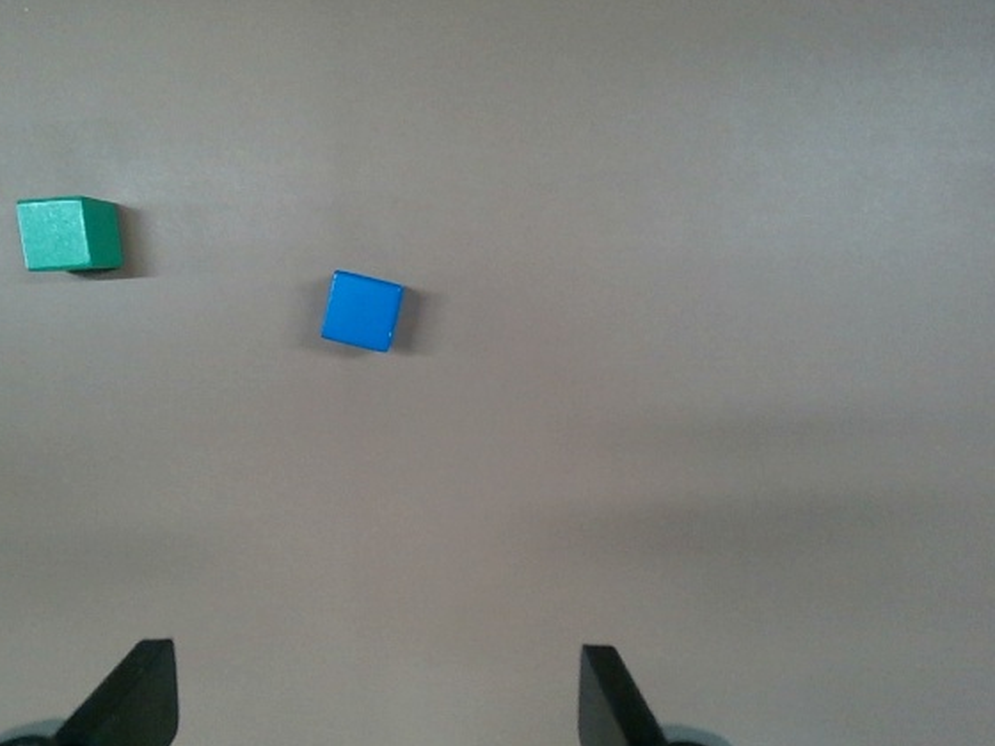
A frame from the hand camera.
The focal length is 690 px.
Q: Which edge of the image, left or right, should be trimmed inward to remove the green cube at (68,231) while keeping the blue block at (363,311)?
A: left
Q: A vertical partition drawn in the image halfway between the green cube at (68,231) and the blue block at (363,311) splits the picture in two. Which part holds the green cube at (68,231): left or right?
A: left
